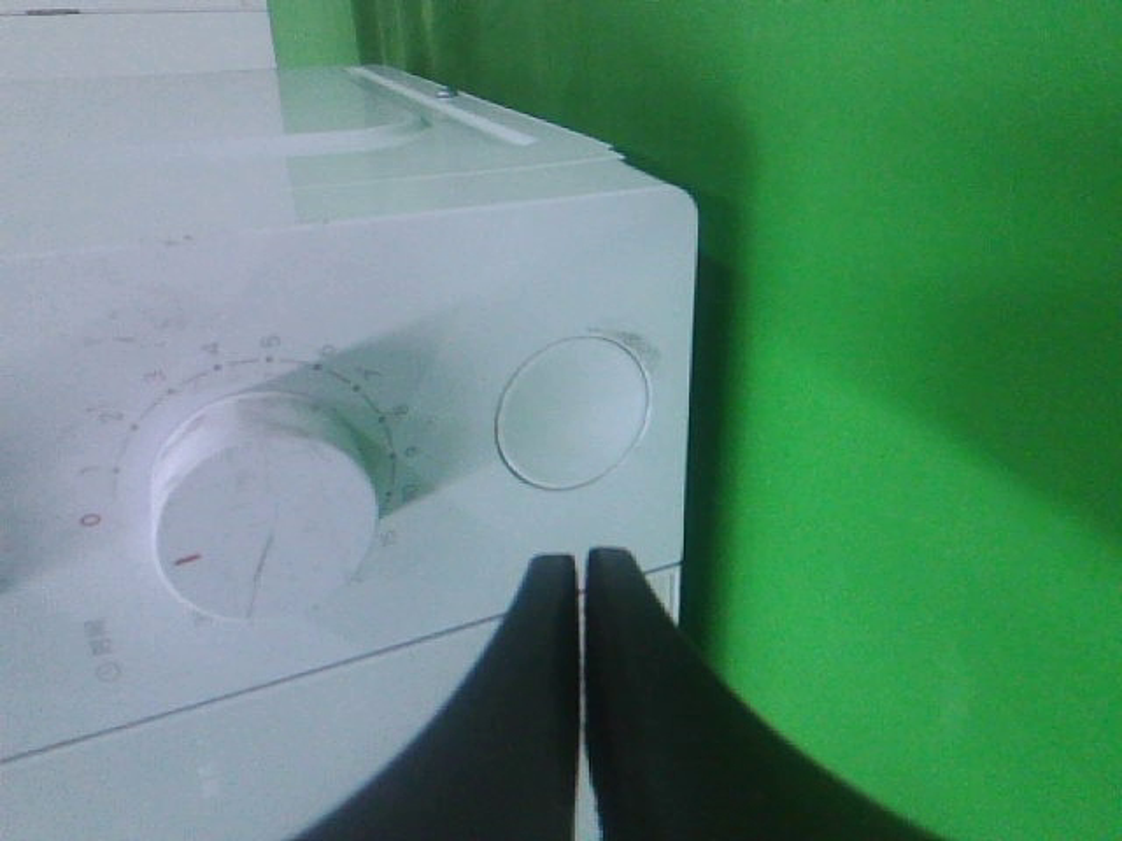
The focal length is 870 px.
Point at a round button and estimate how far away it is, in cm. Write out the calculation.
Position in the image: (575, 409)
Edge pixels: (505, 464), (639, 363)
Apparent size = sqrt((639 - 505)**2 + (464 - 363)**2) = 168 px
Actual size ~ 3.5 cm
Depth = focal length * actual size / apparent size = 870 * 3.5 / 168 = 18.1 cm
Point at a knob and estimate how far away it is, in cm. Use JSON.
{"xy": [265, 508], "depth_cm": 14.8}
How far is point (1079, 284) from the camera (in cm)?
12.1
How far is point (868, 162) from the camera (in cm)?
15.5
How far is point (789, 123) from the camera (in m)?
0.173
